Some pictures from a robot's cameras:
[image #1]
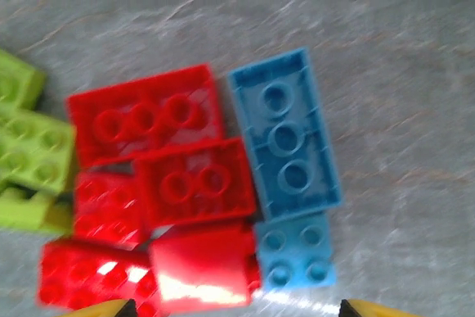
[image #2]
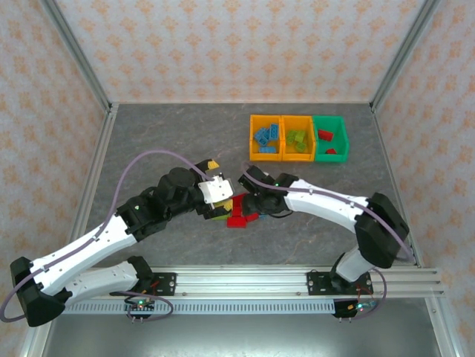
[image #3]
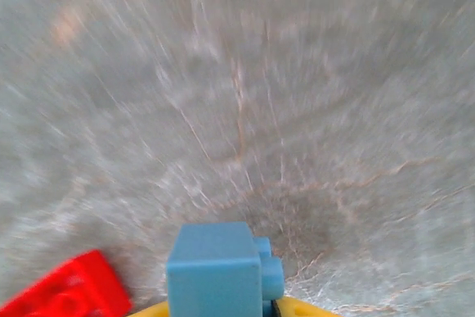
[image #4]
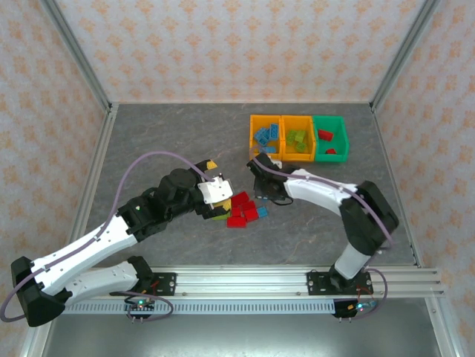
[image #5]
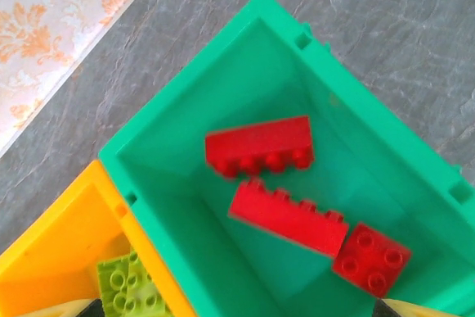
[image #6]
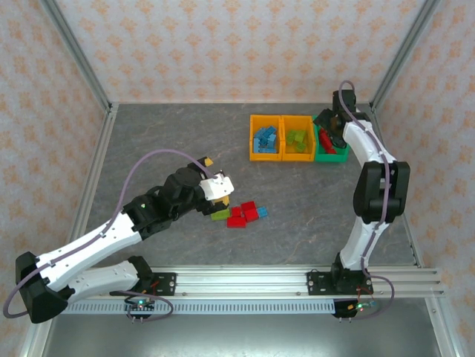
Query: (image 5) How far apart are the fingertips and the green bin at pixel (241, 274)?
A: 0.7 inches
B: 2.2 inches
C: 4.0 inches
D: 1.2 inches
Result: C
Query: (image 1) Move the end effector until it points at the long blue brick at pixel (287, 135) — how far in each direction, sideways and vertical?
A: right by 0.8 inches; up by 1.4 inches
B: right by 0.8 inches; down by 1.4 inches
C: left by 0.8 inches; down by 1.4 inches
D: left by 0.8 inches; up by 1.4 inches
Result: A
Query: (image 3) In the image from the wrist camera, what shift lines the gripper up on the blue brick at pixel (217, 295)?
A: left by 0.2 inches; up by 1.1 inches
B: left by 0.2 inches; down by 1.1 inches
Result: A
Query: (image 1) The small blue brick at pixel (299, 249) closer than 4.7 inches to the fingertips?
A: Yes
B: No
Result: A
